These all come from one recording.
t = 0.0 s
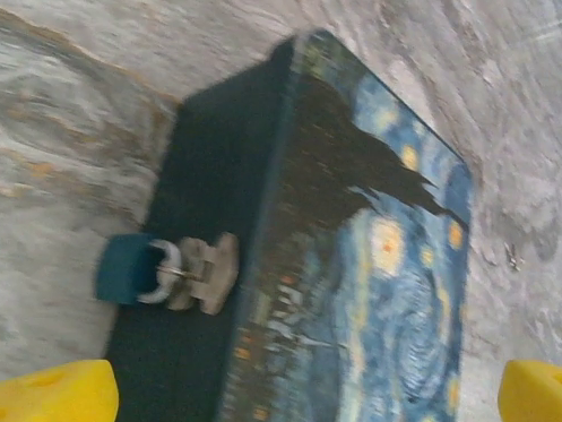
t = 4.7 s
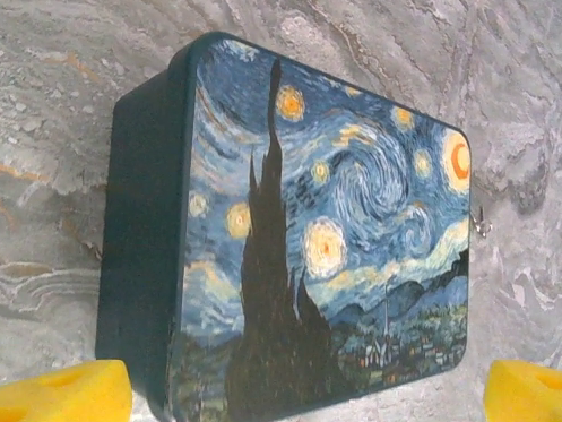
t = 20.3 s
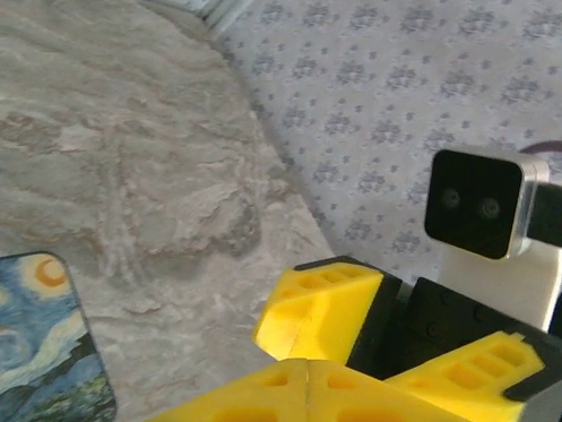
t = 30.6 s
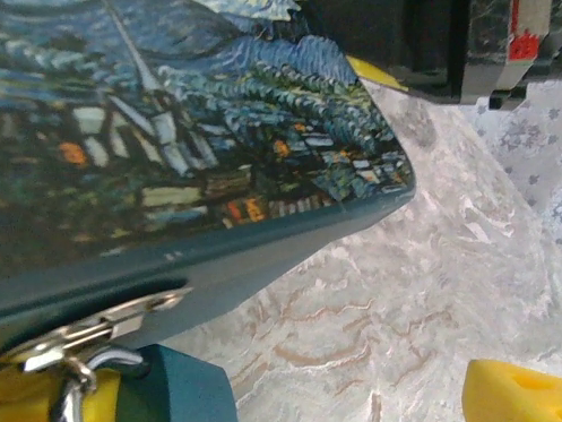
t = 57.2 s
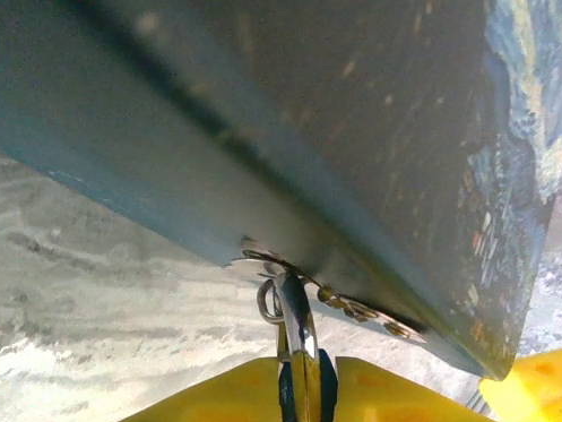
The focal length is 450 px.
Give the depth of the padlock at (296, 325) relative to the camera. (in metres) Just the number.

0.080

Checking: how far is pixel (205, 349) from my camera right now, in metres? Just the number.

0.138

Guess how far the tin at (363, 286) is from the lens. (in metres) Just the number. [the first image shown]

0.149

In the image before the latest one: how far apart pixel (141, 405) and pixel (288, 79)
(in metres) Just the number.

0.067

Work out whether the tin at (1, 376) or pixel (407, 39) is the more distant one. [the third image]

pixel (407, 39)

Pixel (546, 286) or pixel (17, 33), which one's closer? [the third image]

pixel (546, 286)

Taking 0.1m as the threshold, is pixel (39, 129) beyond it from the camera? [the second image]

Yes

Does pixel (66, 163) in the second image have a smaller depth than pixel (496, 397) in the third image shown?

No

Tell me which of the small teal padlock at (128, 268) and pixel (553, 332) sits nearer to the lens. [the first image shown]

small teal padlock at (128, 268)

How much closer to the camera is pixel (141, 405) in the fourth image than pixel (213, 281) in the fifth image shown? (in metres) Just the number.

0.059

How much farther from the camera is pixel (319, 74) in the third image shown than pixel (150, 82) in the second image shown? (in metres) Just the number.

0.604

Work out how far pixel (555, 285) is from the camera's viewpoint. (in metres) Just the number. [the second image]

0.519

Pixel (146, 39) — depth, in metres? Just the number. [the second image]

0.207

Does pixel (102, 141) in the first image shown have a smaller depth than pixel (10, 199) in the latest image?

No

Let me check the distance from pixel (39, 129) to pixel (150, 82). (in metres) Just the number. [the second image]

0.052

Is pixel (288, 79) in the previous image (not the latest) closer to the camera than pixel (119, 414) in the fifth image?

Yes

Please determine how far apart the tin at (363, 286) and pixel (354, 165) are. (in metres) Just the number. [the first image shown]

0.041

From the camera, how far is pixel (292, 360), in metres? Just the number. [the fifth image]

0.079

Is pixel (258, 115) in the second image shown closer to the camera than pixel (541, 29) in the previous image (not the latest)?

No

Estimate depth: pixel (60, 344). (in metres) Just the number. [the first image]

0.153

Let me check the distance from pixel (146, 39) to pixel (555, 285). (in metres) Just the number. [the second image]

0.531

